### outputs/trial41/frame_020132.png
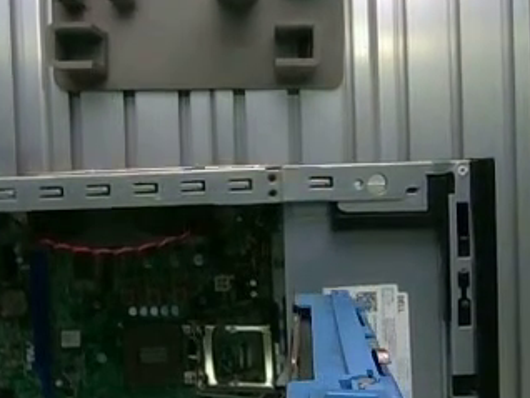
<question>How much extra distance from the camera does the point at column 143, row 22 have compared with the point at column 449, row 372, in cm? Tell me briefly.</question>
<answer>Around 14.9 cm, I think.</answer>
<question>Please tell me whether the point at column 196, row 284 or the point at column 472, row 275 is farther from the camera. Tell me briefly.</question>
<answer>Probably the point at column 196, row 284.</answer>
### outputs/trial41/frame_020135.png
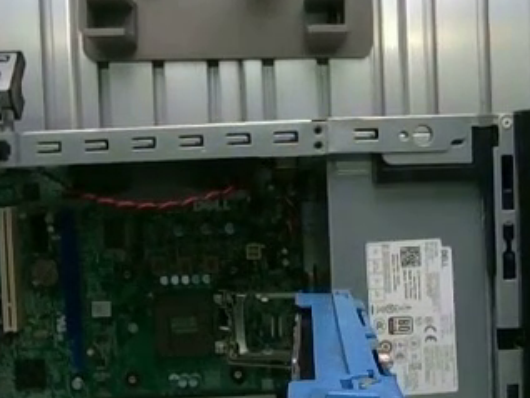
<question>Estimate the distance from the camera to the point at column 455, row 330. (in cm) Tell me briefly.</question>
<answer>Depth: 32.3 cm.</answer>
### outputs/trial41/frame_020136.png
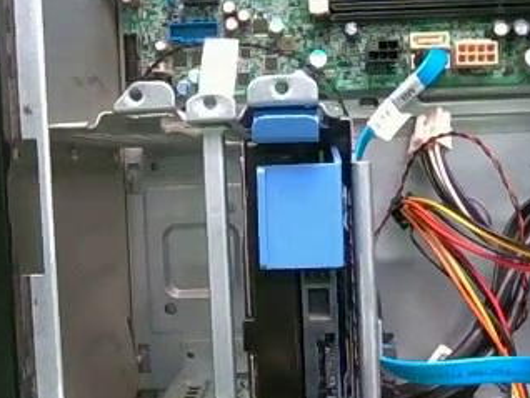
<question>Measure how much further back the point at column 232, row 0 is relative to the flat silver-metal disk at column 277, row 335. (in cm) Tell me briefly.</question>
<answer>12.9 cm more distance.</answer>
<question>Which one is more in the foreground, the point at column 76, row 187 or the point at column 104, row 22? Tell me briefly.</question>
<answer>Closer: the point at column 76, row 187</answer>
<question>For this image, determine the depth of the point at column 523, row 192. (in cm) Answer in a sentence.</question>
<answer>The depth is 30.8 cm.</answer>
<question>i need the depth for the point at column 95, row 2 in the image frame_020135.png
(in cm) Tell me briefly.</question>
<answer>Maybe 44.0 cm.</answer>
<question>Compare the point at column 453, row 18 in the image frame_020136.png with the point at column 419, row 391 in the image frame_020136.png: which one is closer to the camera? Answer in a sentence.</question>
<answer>Pretty sure it's the point at column 419, row 391 in the image frame_020136.png.</answer>
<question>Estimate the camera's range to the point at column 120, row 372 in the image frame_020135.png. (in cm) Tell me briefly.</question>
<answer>Somewhere near 46.9 cm.</answer>
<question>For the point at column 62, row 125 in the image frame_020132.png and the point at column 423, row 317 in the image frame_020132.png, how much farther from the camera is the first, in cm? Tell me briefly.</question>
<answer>by 15.7 cm</answer>
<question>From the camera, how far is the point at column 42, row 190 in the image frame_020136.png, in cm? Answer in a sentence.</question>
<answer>The depth is 15.9 cm.</answer>
